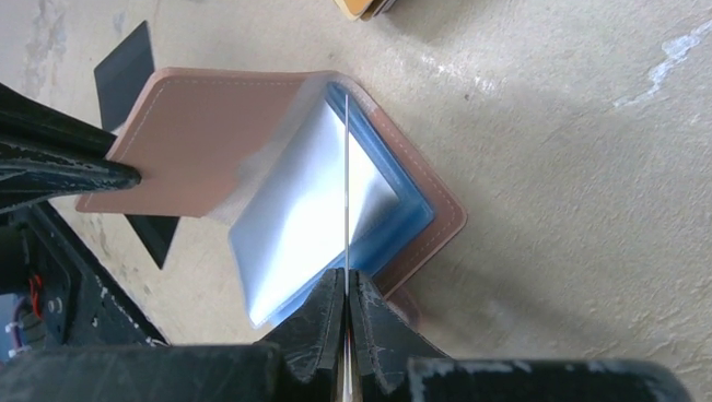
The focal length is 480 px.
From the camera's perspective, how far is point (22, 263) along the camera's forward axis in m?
0.417

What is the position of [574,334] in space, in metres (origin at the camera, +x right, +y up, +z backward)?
(0.068, -0.042, -0.148)

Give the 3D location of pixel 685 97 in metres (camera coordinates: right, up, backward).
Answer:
(0.088, 0.028, -0.127)

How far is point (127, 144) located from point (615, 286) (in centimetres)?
16.6

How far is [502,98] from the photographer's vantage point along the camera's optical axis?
0.159m

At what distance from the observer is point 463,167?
16.9cm

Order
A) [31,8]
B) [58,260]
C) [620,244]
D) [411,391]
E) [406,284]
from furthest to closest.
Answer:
[31,8] > [58,260] > [406,284] > [620,244] > [411,391]

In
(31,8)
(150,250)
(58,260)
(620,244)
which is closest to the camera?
(620,244)

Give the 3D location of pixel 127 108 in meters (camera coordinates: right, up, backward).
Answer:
(-0.158, 0.064, -0.326)

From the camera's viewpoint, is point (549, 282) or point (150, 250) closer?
point (549, 282)

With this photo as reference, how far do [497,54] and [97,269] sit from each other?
347 mm

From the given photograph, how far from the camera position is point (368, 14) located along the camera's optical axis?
0.165m

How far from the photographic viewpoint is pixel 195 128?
171mm

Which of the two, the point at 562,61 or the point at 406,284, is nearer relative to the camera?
the point at 562,61

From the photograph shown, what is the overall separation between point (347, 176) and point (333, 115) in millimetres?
26

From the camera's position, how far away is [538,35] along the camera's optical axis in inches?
5.91

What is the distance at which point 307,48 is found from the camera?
8.46 inches

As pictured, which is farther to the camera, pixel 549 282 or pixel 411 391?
pixel 549 282

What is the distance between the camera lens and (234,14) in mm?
247

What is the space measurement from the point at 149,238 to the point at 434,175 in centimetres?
22.2

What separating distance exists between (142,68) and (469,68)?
0.234m

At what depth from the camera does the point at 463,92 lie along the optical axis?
168mm

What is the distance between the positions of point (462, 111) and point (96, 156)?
13.1 centimetres
